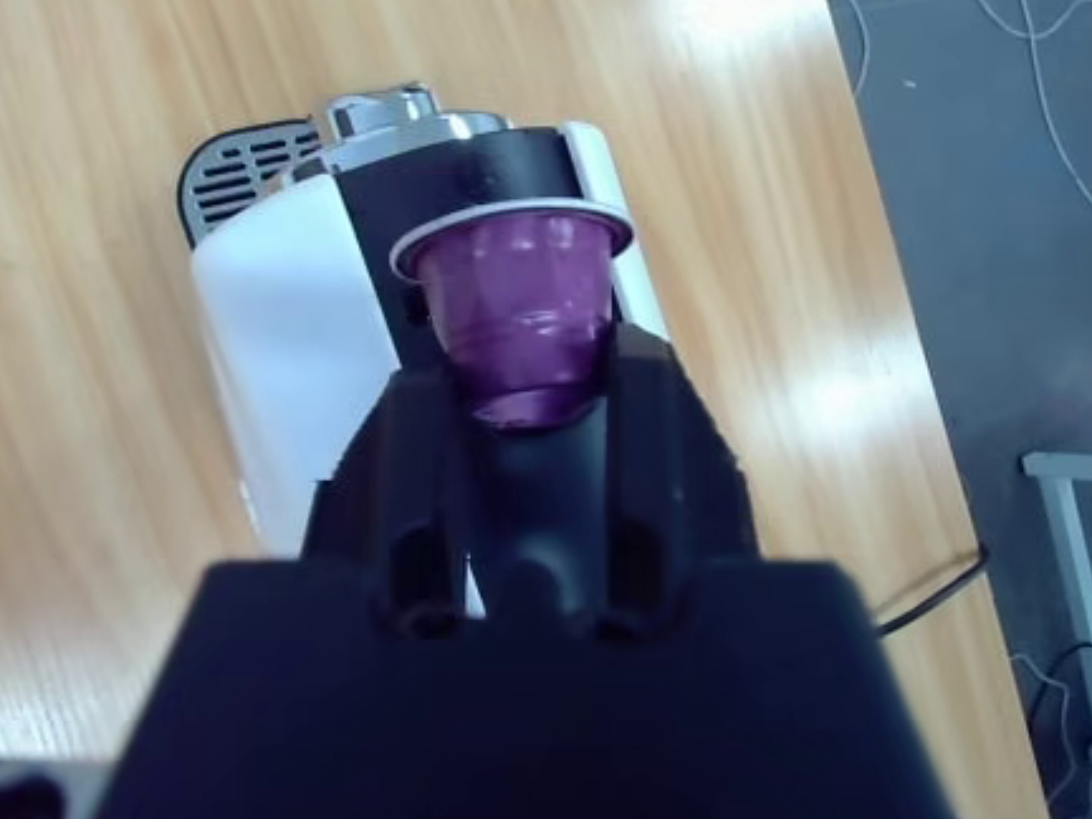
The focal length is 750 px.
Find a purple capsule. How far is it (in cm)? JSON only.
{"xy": [511, 302], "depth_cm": 10.8}
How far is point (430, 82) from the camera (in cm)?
37.0
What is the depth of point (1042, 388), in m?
1.699
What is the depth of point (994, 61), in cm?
167.7
